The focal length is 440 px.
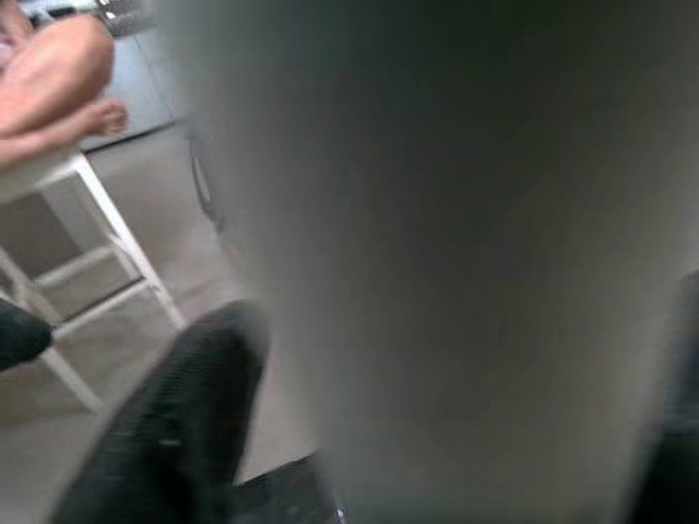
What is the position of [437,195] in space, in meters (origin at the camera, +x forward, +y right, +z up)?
(0.061, 0.012, 0.008)

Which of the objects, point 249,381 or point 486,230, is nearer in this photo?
point 486,230

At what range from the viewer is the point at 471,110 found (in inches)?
2.48

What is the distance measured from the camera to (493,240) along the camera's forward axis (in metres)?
0.06

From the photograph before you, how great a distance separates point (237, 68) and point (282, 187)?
2.1 centimetres

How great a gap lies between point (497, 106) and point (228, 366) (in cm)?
6.0

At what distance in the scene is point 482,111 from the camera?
63mm

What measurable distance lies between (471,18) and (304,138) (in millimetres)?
37

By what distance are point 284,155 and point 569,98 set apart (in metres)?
0.04

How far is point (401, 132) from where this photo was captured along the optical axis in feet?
0.20

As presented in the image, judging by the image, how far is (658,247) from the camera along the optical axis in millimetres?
63

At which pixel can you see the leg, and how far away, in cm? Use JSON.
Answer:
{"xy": [199, 399], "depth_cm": 7.0}

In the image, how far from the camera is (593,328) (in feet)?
0.22

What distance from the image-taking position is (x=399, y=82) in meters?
0.06

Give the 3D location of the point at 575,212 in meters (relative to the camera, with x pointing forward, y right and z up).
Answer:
(0.061, 0.030, 0.006)

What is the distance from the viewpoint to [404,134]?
6.0 cm

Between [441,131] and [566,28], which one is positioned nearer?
[441,131]
